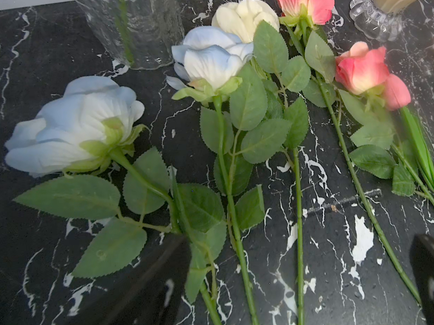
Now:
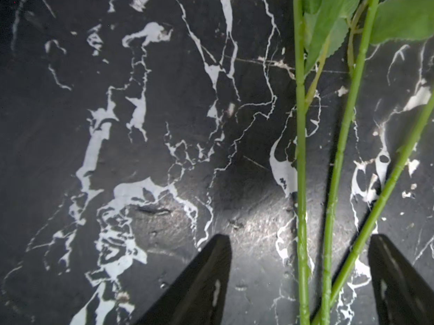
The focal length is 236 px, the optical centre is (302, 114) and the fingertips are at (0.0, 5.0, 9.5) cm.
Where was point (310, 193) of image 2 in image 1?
out of view
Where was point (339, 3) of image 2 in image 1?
[212, 219]
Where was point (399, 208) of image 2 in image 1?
[318, 323]
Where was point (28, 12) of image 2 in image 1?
out of view
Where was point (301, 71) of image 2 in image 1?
[201, 280]
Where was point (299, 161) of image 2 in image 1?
out of view
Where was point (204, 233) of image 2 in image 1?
out of view
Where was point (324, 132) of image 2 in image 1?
[238, 306]
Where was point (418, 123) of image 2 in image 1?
[299, 254]
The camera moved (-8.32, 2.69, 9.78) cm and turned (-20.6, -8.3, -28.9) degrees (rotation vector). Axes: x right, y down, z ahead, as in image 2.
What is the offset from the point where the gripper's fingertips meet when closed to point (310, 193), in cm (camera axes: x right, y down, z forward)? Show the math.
Match in image 1: out of view, so can't triangulate
Depth ≈ 14.2 cm
Right of the camera ≈ 0.5 cm
Down from the camera ≈ 4.5 cm
Offset = (right, down, depth) - fingertips = (0.5, 4.5, 14.2) - (0.0, 5.0, 9.5) = (0.5, -0.5, 4.7) cm
Is that point where the fingertips would close? no
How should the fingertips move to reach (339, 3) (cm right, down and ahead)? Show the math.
Match in image 1: (212, 219)
Lens distortion: small
Without the rotation = (212, 219) rotated by (20.6, 8.3, 28.9) degrees = (237, 87)
Disparity in x = 237 - 339 = -102 px
Pixels from centre = 237 - 302 = -65 px
Depth = (focal length * move right - pixels from centre * move ahead) / disparity = (236 * (-8.32) - (-65) * 9.78) / (-102) = (-1963.52 - (-635.7)) / (-102) = -1327.82 / (-102) = 13.0 cm
Right of the camera ≈ 2.1 cm
Down from the camera ≈ -5.7 cm
Offset = (right, down, depth) - fingertips = (2.1, -5.7, 13.0) - (0.0, 5.0, 9.5) = (2.1, -10.7, 3.5) cm
Is that point where the fingertips would close? no
